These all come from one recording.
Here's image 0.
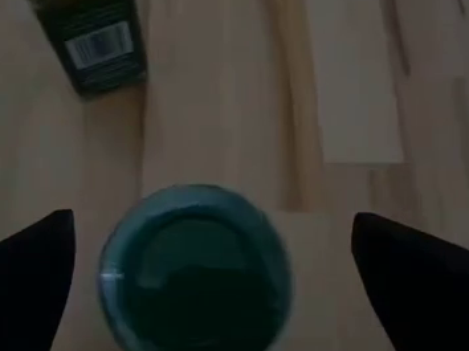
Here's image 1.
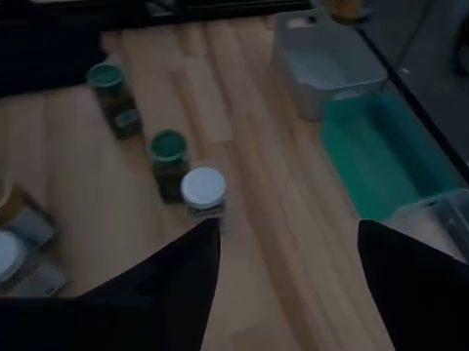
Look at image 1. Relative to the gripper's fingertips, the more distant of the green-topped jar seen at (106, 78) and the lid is the green-topped jar.
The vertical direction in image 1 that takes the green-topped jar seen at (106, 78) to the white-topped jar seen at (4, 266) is down.
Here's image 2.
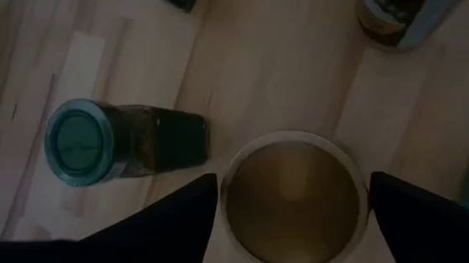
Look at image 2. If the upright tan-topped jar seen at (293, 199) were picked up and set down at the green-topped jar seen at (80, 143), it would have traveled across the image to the left.
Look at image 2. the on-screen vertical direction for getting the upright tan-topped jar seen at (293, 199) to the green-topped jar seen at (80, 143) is up
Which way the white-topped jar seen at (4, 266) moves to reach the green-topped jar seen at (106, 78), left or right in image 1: right.
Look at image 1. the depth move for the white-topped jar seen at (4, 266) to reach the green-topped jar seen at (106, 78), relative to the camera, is farther
